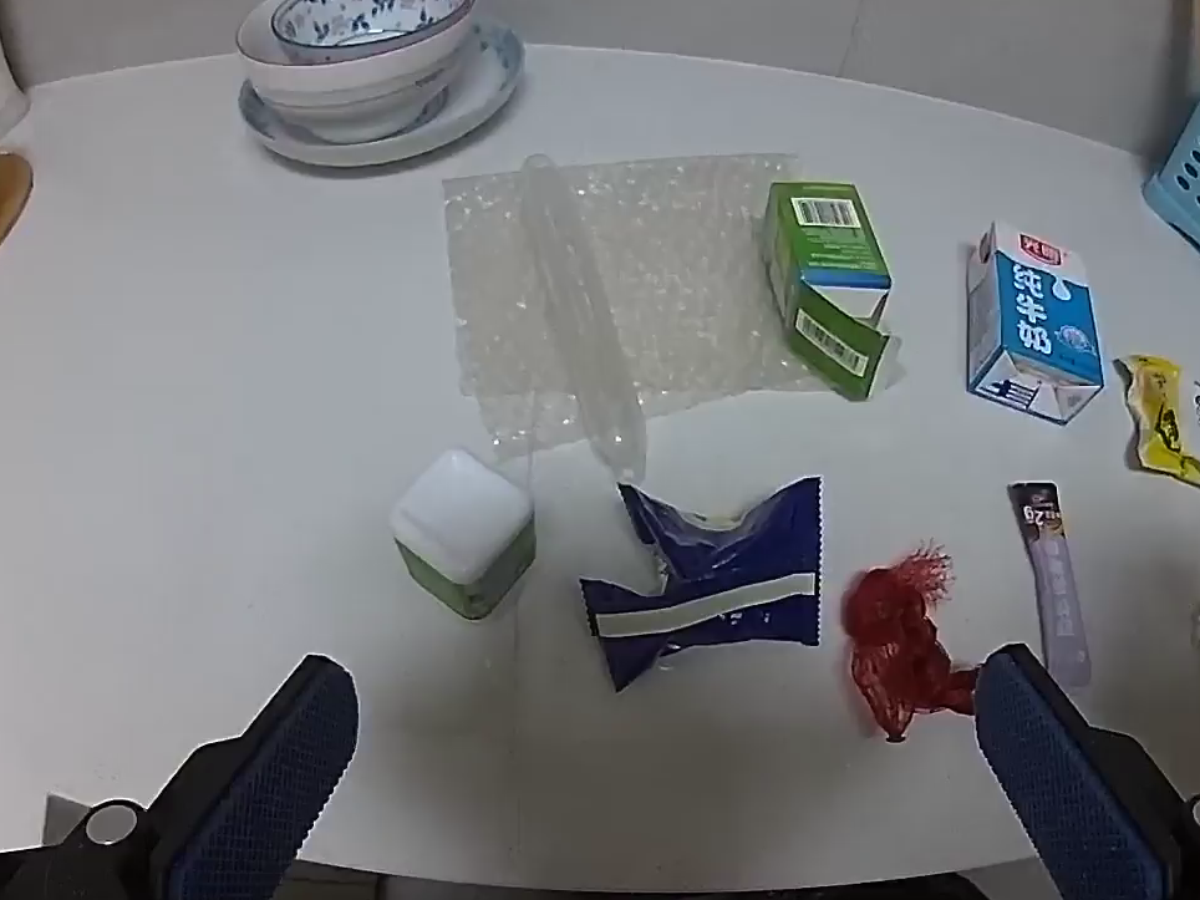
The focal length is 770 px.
Prompt: Right or left? Which way must the green box seen at x=827, y=264 be moved for it to appear horizontally centred in the photo?
A) left
B) right
Response: A)

Prompt: Is the green box seen at x=827, y=264 more than 5.3 inches wide from edge to edge?
A) No
B) Yes
Response: A)

Prompt: To end up at the pale purple packet, should the green box seen at x=827, y=264 be nudged left or right?
A) left
B) right
Response: B)

Prompt: The pale purple packet is the goal: which vertical direction on screen gets the green box seen at x=827, y=264 there?
A) down
B) up
Response: A)

